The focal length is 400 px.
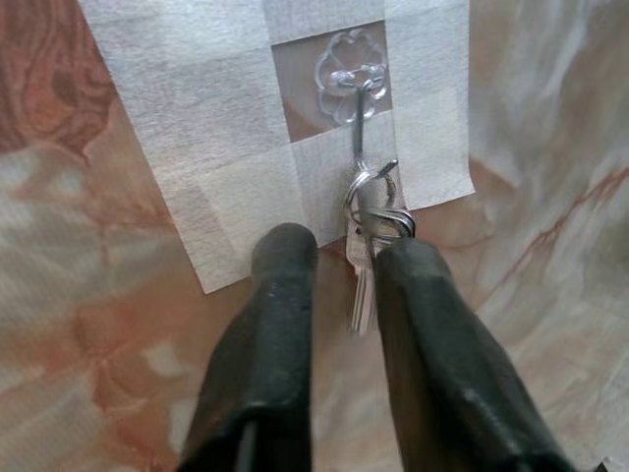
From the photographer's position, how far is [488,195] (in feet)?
0.519

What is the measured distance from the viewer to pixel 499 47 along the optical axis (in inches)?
5.07

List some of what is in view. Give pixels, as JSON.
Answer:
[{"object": "clear plastic hook", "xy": [354, 73]}]

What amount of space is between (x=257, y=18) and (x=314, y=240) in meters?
0.057

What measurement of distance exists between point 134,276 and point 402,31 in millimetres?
94

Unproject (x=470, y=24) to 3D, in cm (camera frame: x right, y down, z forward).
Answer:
(4.5, -6.4, 11.8)

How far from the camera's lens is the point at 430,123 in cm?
12.6

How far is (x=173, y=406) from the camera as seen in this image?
4.65 inches

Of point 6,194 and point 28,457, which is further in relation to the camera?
point 28,457

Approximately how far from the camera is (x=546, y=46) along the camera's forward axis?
0.142m

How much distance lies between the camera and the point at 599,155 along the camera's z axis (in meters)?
0.198

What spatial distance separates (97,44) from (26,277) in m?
0.050

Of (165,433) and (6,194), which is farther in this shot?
(165,433)

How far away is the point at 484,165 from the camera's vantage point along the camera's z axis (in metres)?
0.149

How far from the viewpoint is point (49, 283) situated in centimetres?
8.7

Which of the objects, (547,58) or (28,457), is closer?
(28,457)

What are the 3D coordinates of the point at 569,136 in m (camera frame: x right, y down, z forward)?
(0.111, -0.045, 0.175)

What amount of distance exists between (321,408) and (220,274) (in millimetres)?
80
